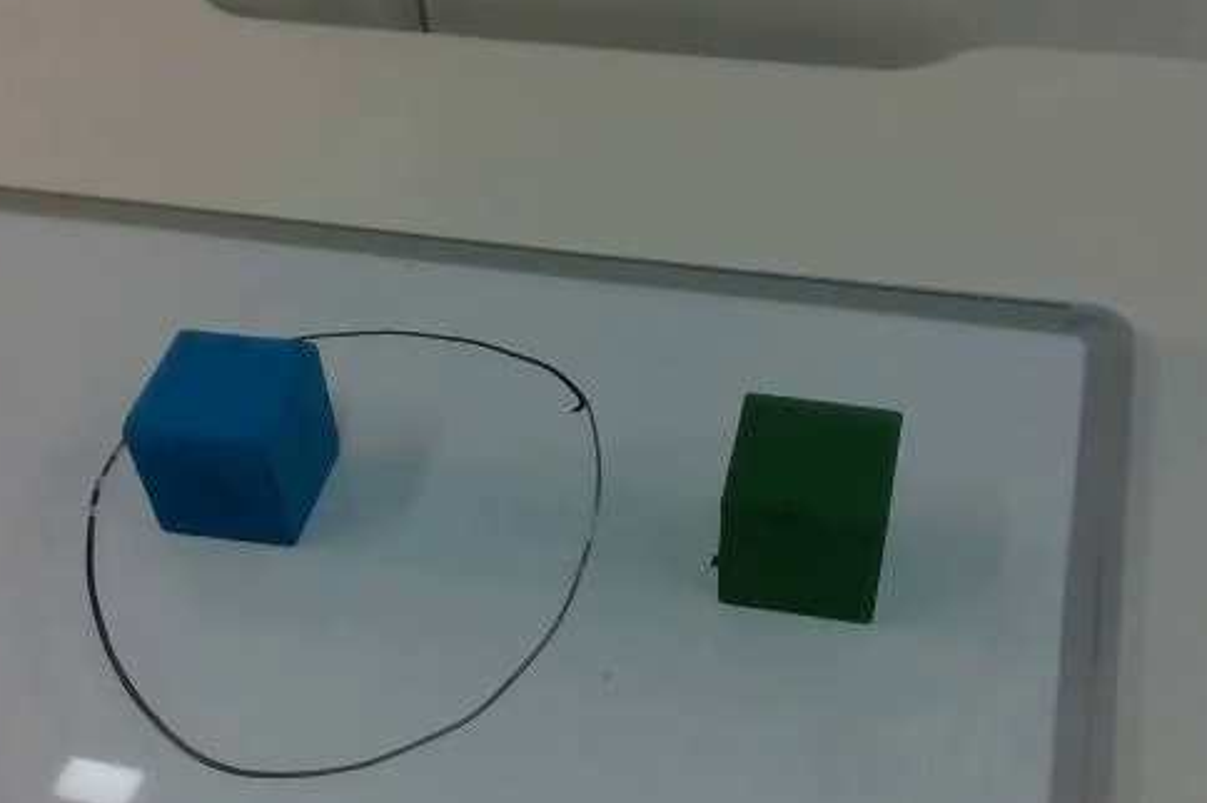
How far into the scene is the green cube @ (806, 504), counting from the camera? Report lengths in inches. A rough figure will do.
That's 18 inches.

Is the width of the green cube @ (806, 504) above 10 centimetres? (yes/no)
No

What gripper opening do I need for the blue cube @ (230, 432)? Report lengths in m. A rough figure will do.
Just about 0.07 metres.

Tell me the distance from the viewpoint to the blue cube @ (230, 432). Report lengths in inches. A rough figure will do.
It's about 19 inches away.

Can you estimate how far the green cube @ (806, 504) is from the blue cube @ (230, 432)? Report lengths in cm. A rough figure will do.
Around 18 centimetres.

